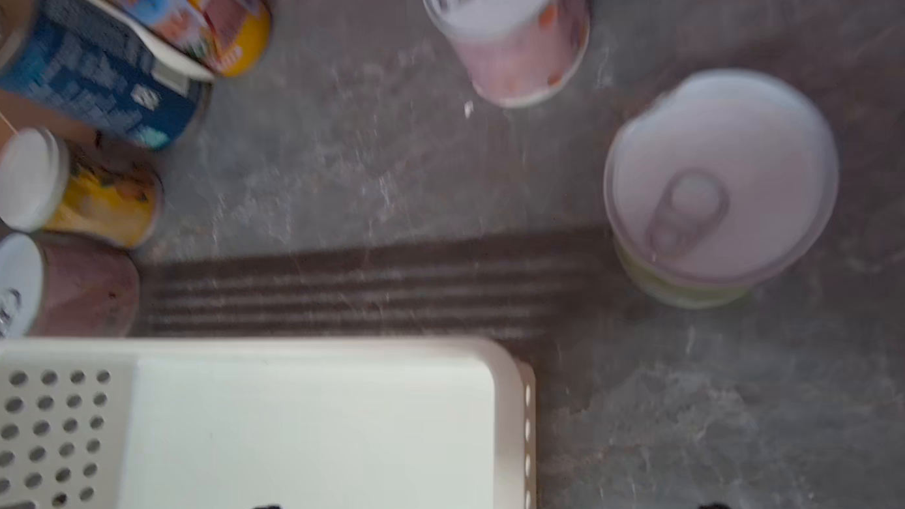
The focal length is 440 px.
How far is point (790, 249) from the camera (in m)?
0.149
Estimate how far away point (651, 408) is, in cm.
21.0
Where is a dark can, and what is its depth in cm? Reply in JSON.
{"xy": [38, 43], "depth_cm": 26.0}
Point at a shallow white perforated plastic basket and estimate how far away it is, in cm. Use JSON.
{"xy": [130, 442], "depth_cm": 32.4}
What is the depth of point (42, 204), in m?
0.290
